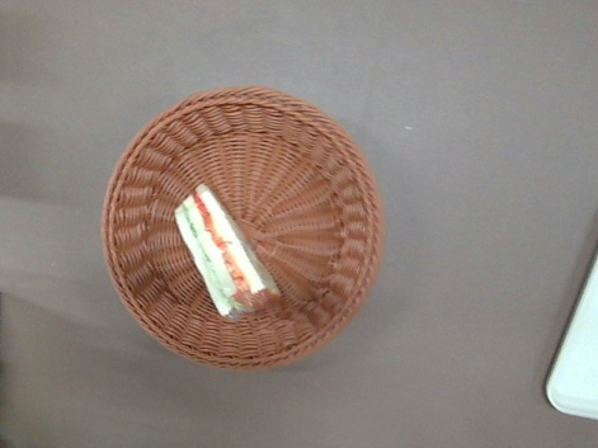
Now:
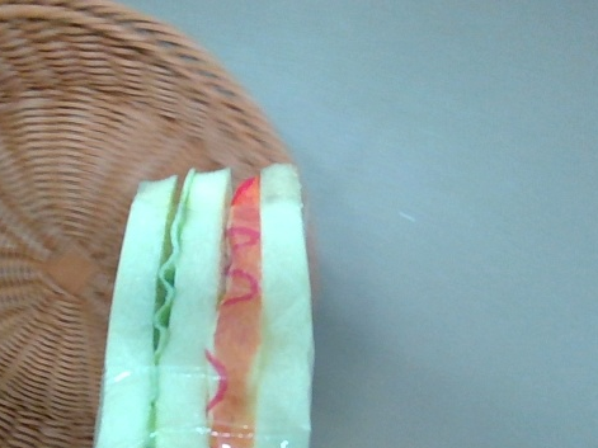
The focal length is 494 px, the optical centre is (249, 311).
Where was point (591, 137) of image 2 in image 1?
[492, 39]
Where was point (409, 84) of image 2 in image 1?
[379, 57]
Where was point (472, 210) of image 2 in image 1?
[443, 108]
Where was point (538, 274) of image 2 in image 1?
[497, 126]
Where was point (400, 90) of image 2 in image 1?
[376, 63]
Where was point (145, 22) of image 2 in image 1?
[242, 90]
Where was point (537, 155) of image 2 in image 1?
[466, 62]
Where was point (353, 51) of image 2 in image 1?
[342, 54]
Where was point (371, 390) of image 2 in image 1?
[428, 234]
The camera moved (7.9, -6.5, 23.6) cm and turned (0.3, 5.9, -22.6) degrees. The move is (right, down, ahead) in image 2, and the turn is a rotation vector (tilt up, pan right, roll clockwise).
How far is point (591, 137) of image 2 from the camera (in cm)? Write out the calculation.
Match in image 1: (492, 39)
Lens distortion: small
Without the rotation = (492, 39) rotated by (-0.3, -5.9, 22.6) degrees = (511, 155)
Disparity in x = 511 - 591 = -80 px
Pixels from centre = 511 - 249 = 262 px
Depth = (focal length * move right - pixels from centre * move ahead) / disparity = (494 * 7.9 - 262 * 23.6) / (-80) = (3902.6 - 6183.2) / (-80) = -2280.6 / (-80) = 28.5 cm
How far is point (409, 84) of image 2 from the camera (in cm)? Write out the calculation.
Match in image 1: (379, 57)
Lens distortion: small
Without the rotation = (379, 57) rotated by (-0.3, -5.9, 22.6) degrees = (410, 125)
Disparity in y = 125 - 84 = 41 px
Pixels from centre = 125 - 311 = -186 px
Depth = (focal length * move down - pixels from centre * move ahead) / disparity = (494 * (-6.5) - (-186) * 23.6) / 41 = (-3211 - (-4389.6)) / 41 = 1178.6 / 41 = 28.7 cm
